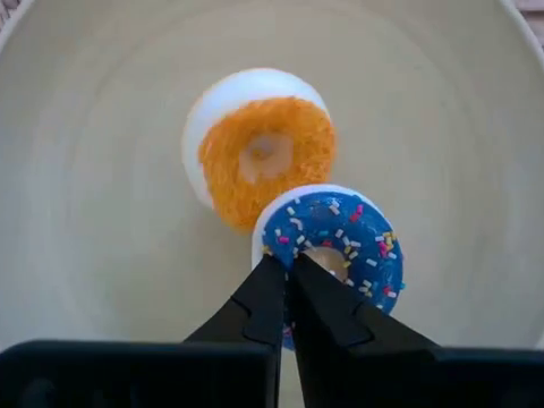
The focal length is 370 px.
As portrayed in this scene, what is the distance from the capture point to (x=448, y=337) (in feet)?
0.474

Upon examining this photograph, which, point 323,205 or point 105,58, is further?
point 105,58

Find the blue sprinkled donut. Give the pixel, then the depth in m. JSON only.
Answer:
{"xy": [336, 236], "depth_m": 0.107}

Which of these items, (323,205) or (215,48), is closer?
(323,205)

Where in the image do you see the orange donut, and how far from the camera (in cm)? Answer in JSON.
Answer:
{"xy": [262, 147], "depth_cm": 12.2}

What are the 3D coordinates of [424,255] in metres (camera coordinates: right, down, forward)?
(0.059, 0.020, 0.147)

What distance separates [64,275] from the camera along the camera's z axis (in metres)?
0.119

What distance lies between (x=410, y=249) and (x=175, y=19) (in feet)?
0.411

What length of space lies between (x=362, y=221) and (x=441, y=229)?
2.27 inches

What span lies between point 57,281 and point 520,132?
0.566 ft

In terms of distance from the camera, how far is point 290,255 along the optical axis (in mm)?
100

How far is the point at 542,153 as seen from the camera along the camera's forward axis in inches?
5.44

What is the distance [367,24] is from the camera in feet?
0.464

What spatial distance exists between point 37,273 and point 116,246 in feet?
0.087

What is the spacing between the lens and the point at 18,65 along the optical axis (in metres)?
0.127

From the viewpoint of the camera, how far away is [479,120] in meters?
0.144

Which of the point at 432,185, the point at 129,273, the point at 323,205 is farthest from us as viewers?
the point at 432,185

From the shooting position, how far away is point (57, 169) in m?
0.126

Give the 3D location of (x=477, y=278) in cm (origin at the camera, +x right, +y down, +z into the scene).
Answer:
(7.8, 2.9, 14.6)
